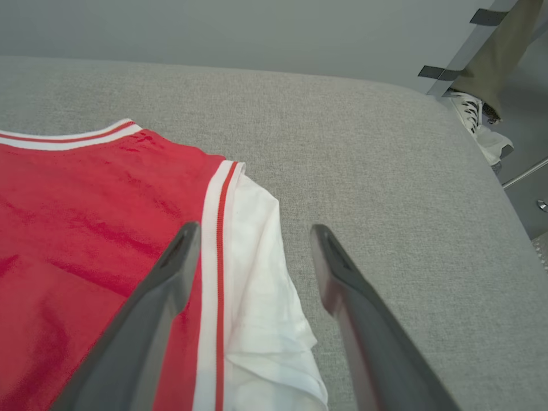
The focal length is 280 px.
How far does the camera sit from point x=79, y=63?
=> Looks like 10.3 inches.
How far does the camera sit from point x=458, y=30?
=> Looks like 16.8 inches.
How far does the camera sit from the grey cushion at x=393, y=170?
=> Looks like 9.8 inches.
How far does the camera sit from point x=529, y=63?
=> Looks like 51.7 inches.
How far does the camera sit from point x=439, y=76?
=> Looks like 19.4 inches.
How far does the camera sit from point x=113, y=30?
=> Looks like 16.2 inches.
